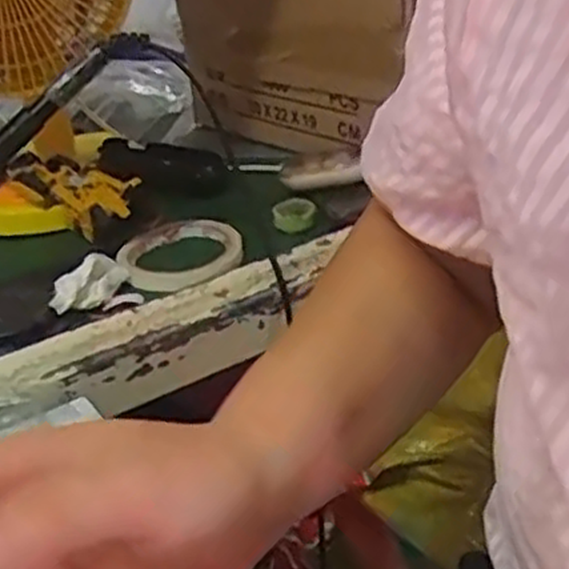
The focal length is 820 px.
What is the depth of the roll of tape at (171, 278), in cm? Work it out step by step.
Opposite edges: (127, 273), (241, 235)
Real span ≈ 9.3 cm
Span in pixels = √((241 - 127)² + (273 - 235)²) = 120 px
Distance from the camera = focal length × real span / span in pixels = 820 × 9.3 / 120 = 63.6 cm
